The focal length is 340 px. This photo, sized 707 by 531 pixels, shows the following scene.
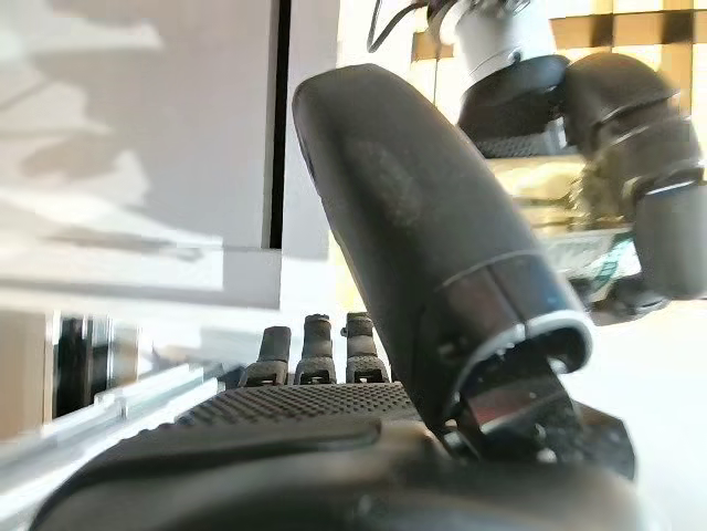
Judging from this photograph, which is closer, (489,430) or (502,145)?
(489,430)

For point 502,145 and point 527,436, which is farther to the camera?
point 502,145

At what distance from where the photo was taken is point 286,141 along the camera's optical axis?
283 millimetres

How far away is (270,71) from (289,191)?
0.11 metres

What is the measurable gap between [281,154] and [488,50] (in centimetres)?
17.5

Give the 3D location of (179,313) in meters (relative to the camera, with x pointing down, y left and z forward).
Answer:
(0.054, 0.172, 0.344)

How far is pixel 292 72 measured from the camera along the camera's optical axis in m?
0.28

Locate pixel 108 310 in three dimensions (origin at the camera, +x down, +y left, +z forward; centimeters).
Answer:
(5.5, 26.4, 37.2)

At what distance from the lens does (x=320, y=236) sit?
10.86 inches

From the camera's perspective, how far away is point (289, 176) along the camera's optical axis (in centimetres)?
28.2

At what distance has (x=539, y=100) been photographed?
0.595 feet

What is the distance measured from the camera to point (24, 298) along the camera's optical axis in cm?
41.3

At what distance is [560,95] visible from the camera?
0.18 metres

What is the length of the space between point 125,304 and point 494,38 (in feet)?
1.33

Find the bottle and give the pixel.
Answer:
(547, 186)

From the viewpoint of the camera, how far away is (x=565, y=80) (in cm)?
17.3

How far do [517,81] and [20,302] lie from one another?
0.57 metres
